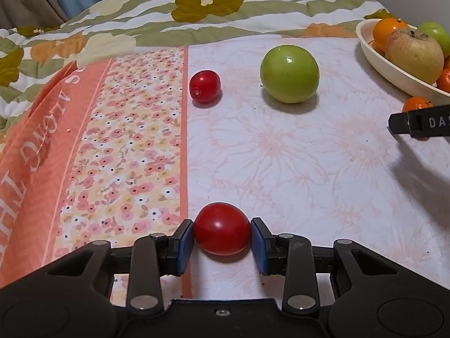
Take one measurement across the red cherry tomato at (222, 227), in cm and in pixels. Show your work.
Actual size ≈ 2.9 cm
Endpoints: (222, 202), (222, 255)
Apparent size = 255 - 202 = 53 px
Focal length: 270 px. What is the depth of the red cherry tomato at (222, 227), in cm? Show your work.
Depth = focal length · actual size / apparent size = 270 · 2.9 / 53 = 14.8 cm
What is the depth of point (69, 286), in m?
0.06
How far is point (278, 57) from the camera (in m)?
0.22
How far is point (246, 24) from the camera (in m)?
0.74
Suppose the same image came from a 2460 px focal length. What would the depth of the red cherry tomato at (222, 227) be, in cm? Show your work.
Depth = focal length · actual size / apparent size = 2460 · 2.9 / 53 = 134.6 cm
